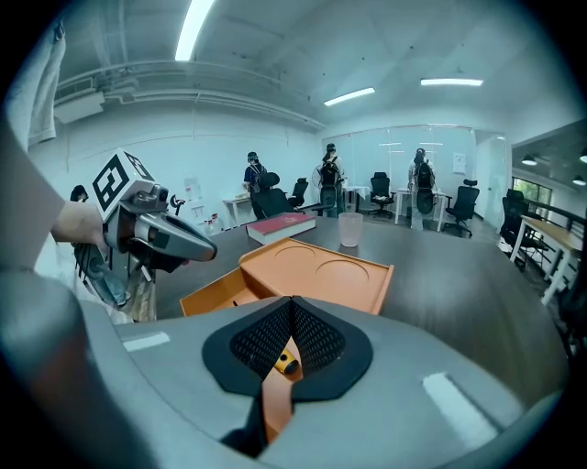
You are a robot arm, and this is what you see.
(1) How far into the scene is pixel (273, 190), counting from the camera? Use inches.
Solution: 60.6in
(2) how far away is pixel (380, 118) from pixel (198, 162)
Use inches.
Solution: 180.5in
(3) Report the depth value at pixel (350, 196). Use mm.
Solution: 3644mm
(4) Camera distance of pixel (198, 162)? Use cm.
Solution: 243.5cm
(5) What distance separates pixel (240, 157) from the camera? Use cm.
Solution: 297.9cm
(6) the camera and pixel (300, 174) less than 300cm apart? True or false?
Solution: False
